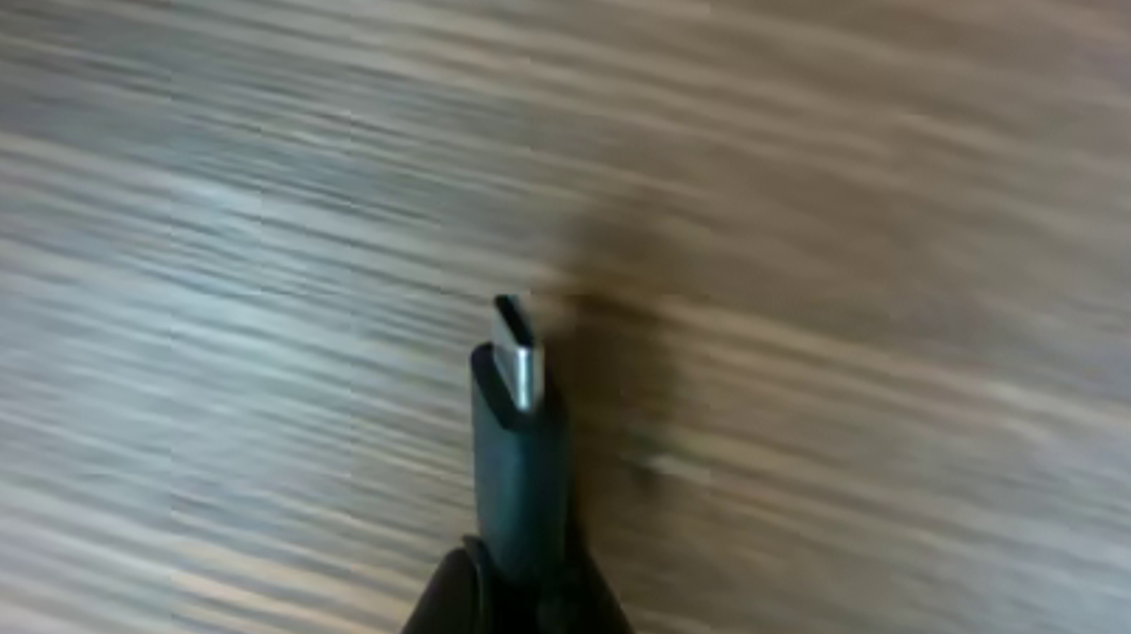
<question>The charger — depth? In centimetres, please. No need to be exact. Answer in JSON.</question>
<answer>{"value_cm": 8}</answer>
